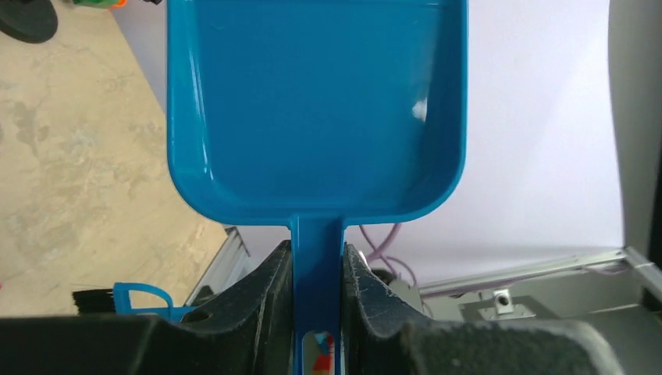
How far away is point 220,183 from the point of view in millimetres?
144

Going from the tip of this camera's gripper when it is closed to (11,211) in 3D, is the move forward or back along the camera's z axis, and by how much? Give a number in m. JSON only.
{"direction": "forward", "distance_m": 0.257}

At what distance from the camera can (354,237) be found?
861 millimetres

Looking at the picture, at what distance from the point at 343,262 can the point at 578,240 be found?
96.1 centimetres

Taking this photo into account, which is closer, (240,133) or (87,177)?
(240,133)

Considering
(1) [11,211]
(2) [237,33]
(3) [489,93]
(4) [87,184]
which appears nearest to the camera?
(2) [237,33]

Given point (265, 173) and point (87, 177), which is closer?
point (265, 173)

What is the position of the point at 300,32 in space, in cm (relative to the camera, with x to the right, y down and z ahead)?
(-1.5, -6.5, 13.8)

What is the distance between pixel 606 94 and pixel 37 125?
1.02 meters

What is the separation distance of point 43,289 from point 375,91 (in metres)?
0.50

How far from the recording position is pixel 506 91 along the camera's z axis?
0.70m

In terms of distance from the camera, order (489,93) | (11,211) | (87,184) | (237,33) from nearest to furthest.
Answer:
(237,33) → (11,211) → (87,184) → (489,93)

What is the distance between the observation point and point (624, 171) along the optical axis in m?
0.77

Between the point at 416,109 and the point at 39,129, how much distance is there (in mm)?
548

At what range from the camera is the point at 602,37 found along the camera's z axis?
657mm

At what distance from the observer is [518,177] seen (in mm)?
780

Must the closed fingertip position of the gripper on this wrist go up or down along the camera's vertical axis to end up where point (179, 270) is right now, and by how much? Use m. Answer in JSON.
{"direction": "down", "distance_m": 0.135}

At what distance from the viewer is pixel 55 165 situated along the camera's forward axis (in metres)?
0.47

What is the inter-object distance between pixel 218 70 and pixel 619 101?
874 millimetres

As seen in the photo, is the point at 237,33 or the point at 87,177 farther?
the point at 87,177

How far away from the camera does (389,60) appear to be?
0.14 metres

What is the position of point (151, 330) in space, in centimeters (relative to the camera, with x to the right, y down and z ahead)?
(-1.8, 1.3, 3.2)

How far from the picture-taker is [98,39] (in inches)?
23.35

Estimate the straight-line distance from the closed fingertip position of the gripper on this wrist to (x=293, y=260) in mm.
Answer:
27

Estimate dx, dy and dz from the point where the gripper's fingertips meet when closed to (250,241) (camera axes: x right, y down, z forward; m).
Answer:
(-0.224, 0.112, 0.755)

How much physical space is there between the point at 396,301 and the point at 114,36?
774mm

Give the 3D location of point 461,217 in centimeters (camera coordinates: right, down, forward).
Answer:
(31.0, 6.7, 82.6)
